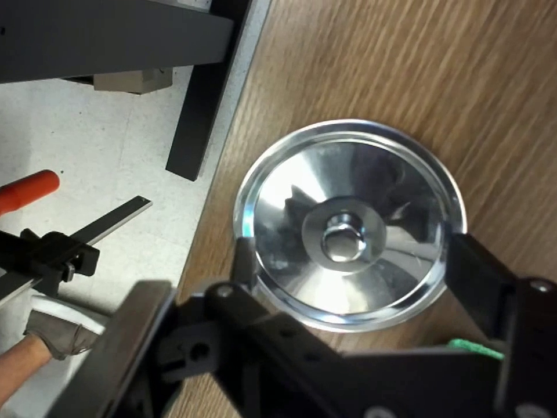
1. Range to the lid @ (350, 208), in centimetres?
Around 17.9 cm.
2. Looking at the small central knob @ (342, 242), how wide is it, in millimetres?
Roughly 17 mm.
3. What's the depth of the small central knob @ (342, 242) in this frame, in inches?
Around 7.1 in.
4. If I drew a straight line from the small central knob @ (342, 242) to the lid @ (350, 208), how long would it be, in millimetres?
I'd say 15 mm.
